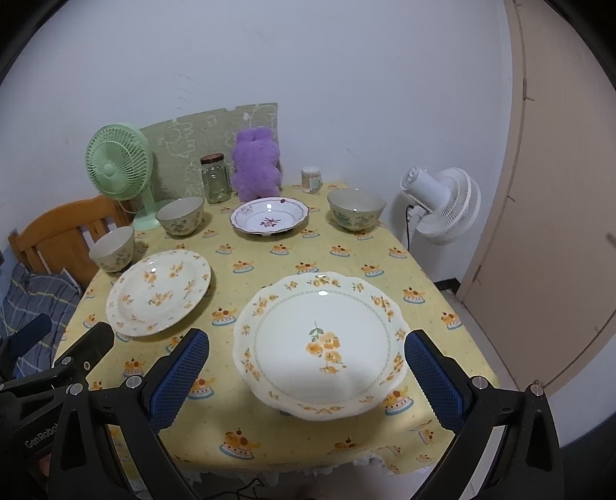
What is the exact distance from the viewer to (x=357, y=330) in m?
0.302

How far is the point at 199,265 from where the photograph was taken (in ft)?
1.242

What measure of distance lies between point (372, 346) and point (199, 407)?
0.225m

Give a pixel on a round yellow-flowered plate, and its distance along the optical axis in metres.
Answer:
[158, 291], 0.363 metres

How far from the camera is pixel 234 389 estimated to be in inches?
9.48

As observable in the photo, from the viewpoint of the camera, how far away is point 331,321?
316mm

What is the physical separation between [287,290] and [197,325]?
145mm

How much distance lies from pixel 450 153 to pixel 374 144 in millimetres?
364

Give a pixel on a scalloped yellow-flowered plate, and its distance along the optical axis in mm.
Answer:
(321,344), 288 mm

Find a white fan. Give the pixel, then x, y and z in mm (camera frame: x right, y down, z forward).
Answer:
(442,204), at (445, -193, 664)

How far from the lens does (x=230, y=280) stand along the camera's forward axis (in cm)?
39.3

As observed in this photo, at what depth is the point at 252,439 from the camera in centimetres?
19.3

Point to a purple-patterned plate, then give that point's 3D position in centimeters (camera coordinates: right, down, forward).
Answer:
(269, 219), at (-8.6, -10.4, 55.1)

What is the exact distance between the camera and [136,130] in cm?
37.9

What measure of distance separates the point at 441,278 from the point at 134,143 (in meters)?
1.536

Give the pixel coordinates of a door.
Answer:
[558, 192]

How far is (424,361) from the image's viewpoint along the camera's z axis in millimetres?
85

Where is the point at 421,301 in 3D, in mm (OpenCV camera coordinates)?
(184, 60, 345)

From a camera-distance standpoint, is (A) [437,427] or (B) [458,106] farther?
(B) [458,106]

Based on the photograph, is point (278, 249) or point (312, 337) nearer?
point (312, 337)

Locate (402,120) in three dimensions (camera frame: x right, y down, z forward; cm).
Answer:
(33.8, -50.3, 67.1)

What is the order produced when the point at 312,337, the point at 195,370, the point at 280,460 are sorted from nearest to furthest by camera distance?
1. the point at 195,370
2. the point at 280,460
3. the point at 312,337
